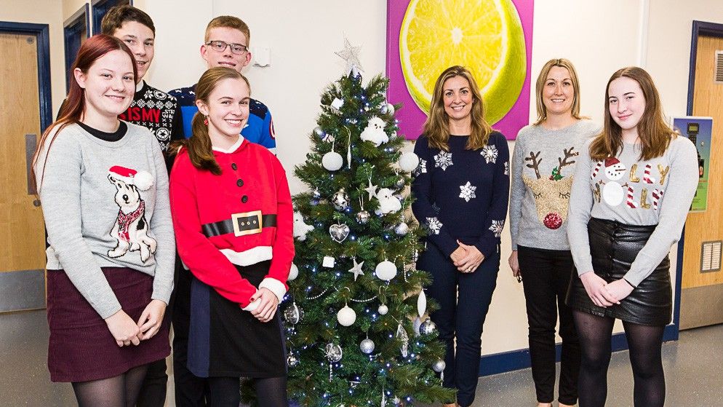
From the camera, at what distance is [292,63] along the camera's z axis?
2.97 m

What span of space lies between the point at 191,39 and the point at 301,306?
1.30 meters

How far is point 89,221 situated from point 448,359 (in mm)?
1767

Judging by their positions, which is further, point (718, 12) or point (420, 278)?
point (718, 12)

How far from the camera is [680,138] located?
2.21 m

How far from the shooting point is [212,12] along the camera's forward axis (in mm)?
2723

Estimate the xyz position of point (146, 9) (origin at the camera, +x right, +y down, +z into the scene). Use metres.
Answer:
(-0.95, -0.85, 2.59)

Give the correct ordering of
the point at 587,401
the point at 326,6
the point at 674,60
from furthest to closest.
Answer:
the point at 674,60 → the point at 326,6 → the point at 587,401

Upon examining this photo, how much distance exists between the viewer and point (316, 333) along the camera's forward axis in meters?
2.47

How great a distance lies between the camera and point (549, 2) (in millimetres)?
3635

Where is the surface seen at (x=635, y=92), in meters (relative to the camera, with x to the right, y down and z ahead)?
(1.02, -0.42, 2.20)

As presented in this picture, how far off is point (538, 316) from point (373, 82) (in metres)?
1.36

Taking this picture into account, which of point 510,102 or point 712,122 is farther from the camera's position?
point 712,122

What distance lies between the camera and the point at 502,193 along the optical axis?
2727 millimetres

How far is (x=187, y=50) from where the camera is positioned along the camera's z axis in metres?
2.68

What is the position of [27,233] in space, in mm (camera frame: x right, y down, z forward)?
(-2918, 260, 5145)

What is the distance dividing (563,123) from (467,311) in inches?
39.7

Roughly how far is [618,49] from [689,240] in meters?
1.66

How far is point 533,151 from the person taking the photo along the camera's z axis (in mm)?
2822

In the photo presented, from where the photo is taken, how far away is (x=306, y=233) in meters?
2.49

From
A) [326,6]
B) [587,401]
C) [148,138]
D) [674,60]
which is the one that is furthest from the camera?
[674,60]

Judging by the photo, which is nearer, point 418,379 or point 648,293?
point 648,293

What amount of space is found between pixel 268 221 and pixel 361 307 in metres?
0.71
